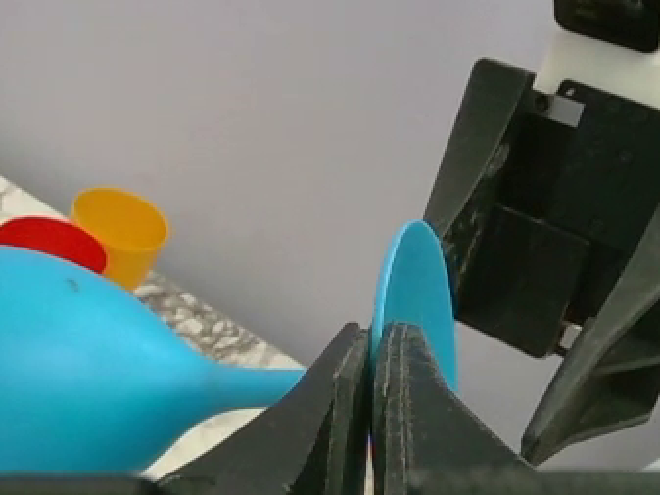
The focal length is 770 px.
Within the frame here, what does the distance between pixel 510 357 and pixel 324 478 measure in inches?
33.02

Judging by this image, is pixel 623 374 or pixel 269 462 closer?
pixel 269 462

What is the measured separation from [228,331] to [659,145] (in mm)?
699

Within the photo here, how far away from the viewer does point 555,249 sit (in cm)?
27.1

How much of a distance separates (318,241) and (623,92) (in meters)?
0.638

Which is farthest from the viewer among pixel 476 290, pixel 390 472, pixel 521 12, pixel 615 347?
pixel 521 12

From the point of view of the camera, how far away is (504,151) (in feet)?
0.881

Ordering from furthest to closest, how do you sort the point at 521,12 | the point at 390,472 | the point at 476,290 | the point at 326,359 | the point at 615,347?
the point at 521,12
the point at 476,290
the point at 615,347
the point at 326,359
the point at 390,472

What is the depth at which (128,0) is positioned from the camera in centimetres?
84.0

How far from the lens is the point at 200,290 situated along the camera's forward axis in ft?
3.140

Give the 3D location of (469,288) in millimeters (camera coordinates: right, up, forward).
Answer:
(53, -16, 288)

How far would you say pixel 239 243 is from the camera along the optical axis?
0.921m

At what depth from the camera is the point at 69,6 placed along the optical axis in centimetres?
86.4

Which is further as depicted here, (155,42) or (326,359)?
(155,42)

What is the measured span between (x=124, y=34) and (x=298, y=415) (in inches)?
32.69

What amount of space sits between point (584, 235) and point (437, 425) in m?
0.193

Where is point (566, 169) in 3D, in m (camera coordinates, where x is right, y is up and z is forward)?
(0.085, 0.028, 0.266)

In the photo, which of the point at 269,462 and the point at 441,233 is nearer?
the point at 269,462

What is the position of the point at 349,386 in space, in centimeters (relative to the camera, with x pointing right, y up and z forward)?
(0.3, -2.0, 10.8)

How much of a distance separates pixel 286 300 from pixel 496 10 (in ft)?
1.364

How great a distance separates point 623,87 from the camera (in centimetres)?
26.4

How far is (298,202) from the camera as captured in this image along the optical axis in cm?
87.6

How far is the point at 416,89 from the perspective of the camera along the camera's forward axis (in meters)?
0.783
